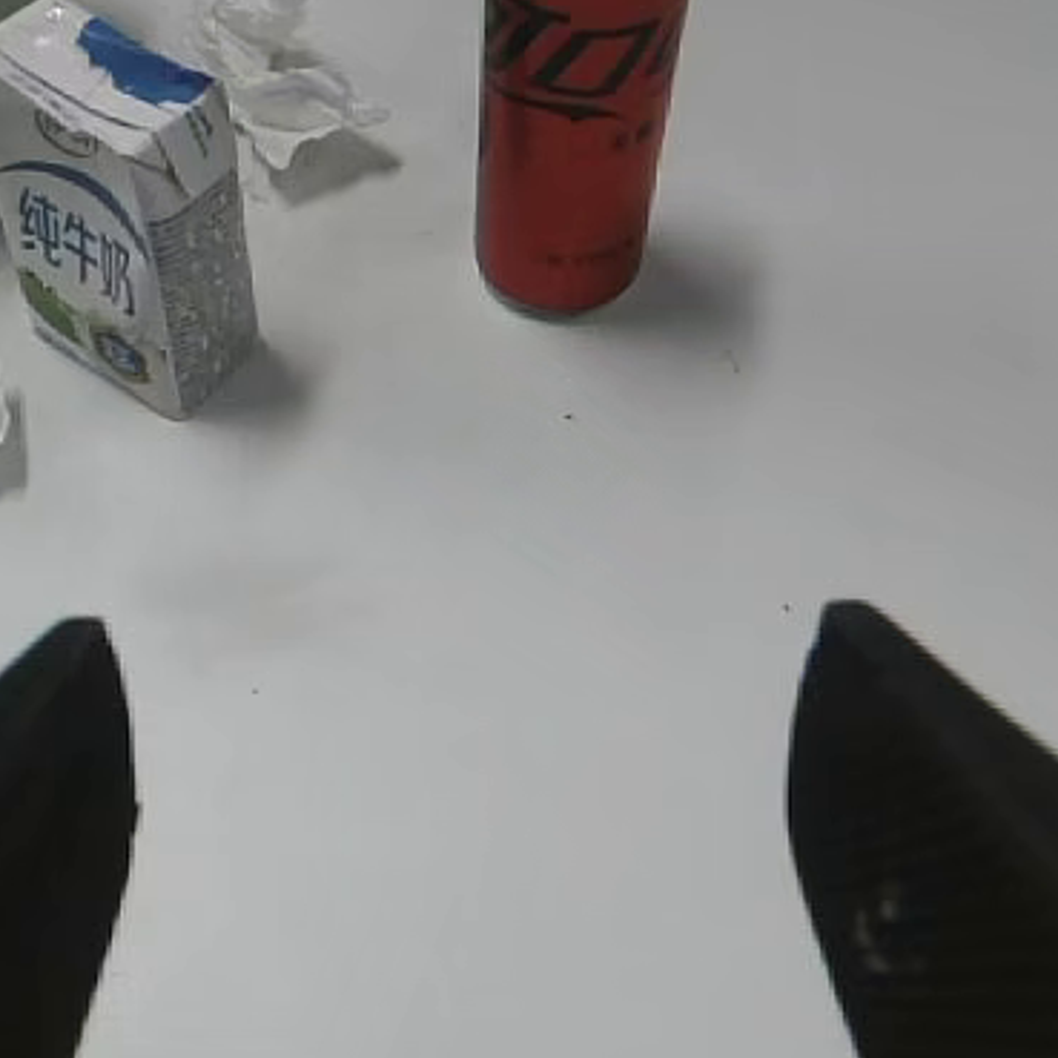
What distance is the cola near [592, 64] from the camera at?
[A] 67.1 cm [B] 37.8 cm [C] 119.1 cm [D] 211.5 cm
[B] 37.8 cm
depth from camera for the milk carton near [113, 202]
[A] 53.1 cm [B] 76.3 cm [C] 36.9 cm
[C] 36.9 cm
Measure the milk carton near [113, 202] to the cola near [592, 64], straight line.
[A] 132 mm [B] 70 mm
[A] 132 mm
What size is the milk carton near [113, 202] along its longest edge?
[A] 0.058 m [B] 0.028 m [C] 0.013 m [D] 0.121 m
[D] 0.121 m
